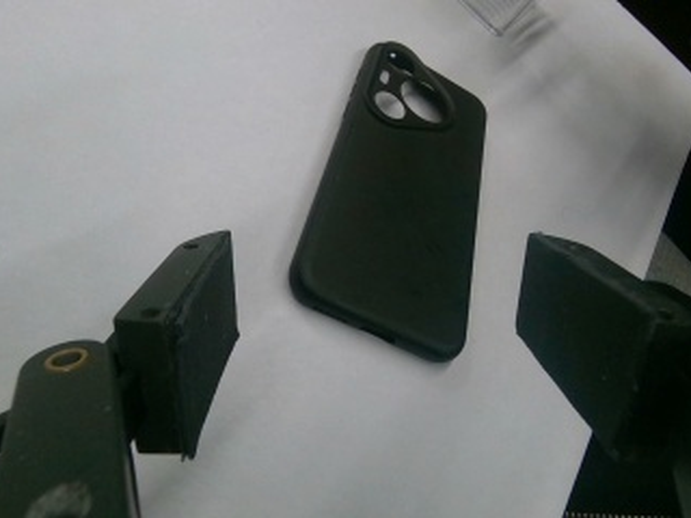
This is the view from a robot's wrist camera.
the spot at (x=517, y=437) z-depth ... 7.7 in
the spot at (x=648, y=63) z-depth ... 17.0 in
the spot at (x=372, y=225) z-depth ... 7.7 in
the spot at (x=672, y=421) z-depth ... 2.9 in
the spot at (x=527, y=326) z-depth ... 4.3 in
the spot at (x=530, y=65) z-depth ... 13.3 in
